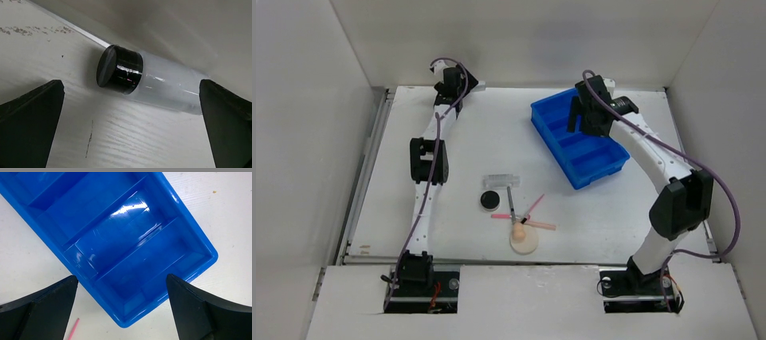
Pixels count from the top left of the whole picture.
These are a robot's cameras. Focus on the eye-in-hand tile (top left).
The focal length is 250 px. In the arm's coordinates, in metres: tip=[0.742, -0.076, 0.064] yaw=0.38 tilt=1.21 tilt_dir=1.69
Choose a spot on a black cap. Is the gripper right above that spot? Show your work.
Black cap: at (125, 69)
Where the gripper would land: (117, 87)
Offset right in the picture ≈ 0.003 m
Offset up in the picture ≈ 0.011 m
Picture right, in the arm's axes = (cos(yaw), sin(yaw)) = (cos(0.38), sin(0.38)) = (0.929, 0.371)
Picture up, in the arm's axes = (-sin(yaw), cos(yaw)) = (-0.371, 0.929)
Move = offset right × picture right + offset up × picture up = 0.003 × (0.929, 0.371) + 0.011 × (-0.371, 0.929) = (-0.001, 0.011) m
New position = tip + move = (0.742, -0.076) + (-0.001, 0.011) = (0.741, -0.065) m
Length of the move = √((-0.001)² + 0.011²) = 0.011 m
Lined up (within 0.02 m)? 0.011 < 0.02, so yes
